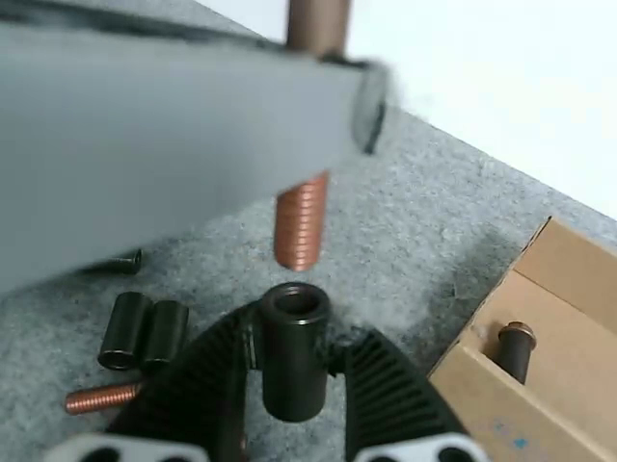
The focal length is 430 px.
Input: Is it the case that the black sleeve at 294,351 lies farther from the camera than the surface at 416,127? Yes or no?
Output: No.
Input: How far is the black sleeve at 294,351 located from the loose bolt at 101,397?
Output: 12.4 centimetres.
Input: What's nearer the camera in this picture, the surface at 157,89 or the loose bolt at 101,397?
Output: The surface at 157,89.
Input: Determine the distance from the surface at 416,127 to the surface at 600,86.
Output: 16.4 centimetres.
